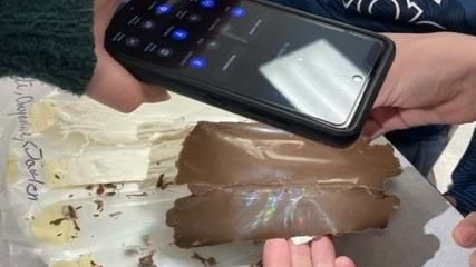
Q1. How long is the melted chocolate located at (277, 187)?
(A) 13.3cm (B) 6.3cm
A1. A

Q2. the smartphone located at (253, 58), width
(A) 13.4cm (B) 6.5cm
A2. B

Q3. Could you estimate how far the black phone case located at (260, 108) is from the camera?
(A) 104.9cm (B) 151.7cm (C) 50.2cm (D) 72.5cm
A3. C

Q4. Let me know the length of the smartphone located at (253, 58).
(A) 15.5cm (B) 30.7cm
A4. A

